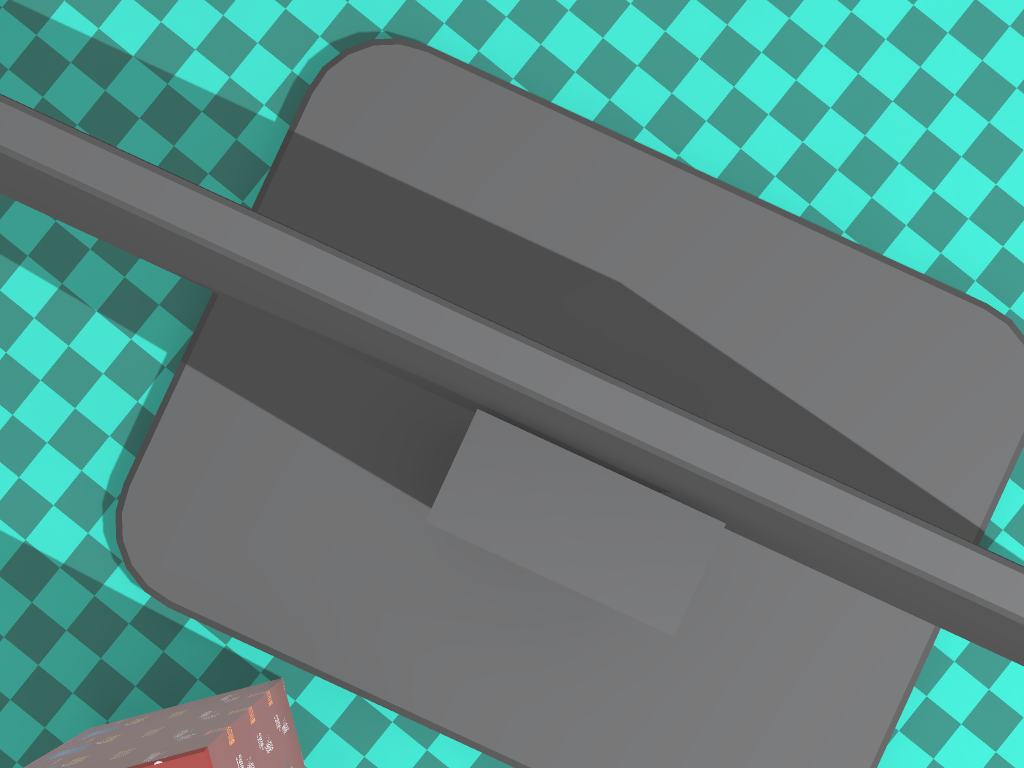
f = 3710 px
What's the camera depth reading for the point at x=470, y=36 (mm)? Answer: 1029mm
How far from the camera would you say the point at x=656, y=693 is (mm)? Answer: 1014mm
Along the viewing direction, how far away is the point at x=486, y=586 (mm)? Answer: 1014mm
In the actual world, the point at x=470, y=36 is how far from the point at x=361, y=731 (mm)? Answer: 195mm
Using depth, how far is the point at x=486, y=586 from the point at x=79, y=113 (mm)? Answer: 173mm
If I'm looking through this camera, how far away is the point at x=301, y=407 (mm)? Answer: 1015mm
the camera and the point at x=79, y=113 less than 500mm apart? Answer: No
